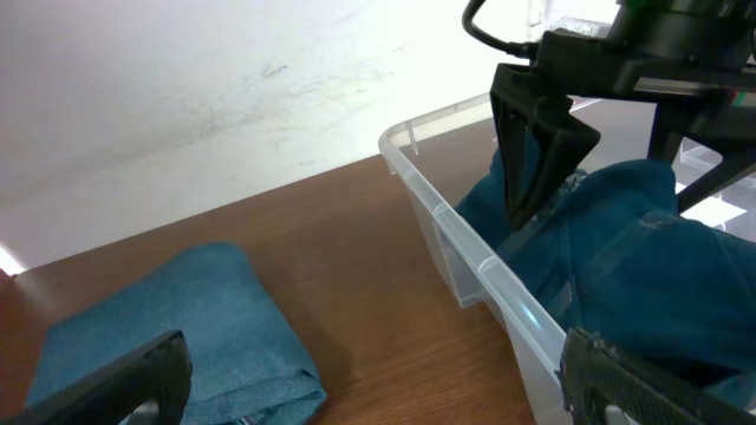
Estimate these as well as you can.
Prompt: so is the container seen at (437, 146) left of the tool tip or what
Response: No.

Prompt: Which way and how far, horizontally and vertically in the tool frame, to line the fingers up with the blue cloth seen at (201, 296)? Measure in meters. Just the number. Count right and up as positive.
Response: (-0.155, -0.139)

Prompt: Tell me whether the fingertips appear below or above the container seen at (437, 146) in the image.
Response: Below.

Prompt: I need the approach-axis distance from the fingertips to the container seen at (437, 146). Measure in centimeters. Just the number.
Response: 24.7

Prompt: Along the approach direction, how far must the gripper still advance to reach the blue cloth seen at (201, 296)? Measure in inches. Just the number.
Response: 7.7

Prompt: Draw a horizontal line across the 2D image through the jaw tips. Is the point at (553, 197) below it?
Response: No.

